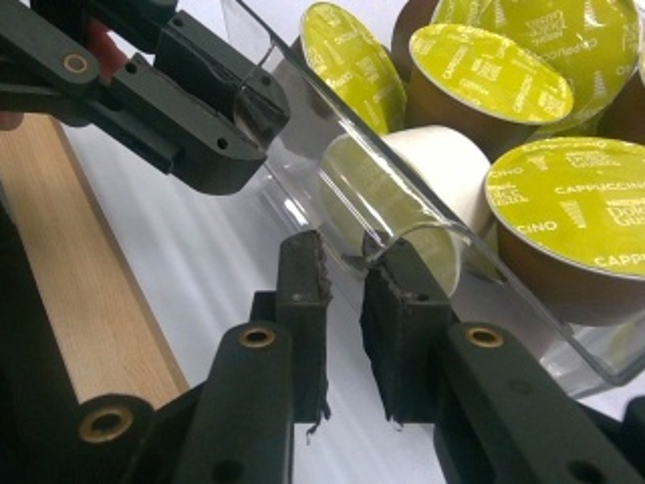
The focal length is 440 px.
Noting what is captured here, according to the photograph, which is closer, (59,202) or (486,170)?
(486,170)

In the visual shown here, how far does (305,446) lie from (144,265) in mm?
107

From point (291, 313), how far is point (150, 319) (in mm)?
141

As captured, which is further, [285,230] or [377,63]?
[285,230]

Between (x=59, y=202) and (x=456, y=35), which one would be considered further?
(x=59, y=202)

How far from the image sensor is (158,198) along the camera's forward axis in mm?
218

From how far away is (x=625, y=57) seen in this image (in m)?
0.139

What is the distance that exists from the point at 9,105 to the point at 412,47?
101mm

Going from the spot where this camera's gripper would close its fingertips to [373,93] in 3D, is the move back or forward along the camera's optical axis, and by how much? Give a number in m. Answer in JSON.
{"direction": "forward", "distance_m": 0.021}

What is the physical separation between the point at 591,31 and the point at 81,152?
0.778 feet

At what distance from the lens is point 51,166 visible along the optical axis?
0.251 meters

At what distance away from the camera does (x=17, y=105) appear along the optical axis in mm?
95

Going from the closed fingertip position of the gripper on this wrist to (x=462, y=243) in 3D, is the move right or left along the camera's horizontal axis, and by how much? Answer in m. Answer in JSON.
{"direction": "right", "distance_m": 0.024}

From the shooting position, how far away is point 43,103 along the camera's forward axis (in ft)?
0.318

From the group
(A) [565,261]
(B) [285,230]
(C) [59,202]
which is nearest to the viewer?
(A) [565,261]

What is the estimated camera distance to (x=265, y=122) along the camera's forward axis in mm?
103

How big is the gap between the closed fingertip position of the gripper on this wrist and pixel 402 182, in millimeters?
31

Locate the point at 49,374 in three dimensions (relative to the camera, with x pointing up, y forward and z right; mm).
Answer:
(-60, 191, -123)

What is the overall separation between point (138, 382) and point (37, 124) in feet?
0.620

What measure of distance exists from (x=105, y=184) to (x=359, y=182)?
17.5 cm

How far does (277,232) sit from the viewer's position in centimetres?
20.8

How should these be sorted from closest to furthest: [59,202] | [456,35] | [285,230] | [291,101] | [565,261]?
[565,261], [291,101], [456,35], [285,230], [59,202]

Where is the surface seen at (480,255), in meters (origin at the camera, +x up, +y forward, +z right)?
(-0.003, 0.087, 0.031)

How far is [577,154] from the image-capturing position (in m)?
0.097

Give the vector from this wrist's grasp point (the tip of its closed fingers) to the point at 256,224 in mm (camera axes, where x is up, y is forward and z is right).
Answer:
(15, 98, -36)

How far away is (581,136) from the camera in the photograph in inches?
5.87

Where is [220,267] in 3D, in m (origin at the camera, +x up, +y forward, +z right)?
(-0.011, 0.198, -0.047)
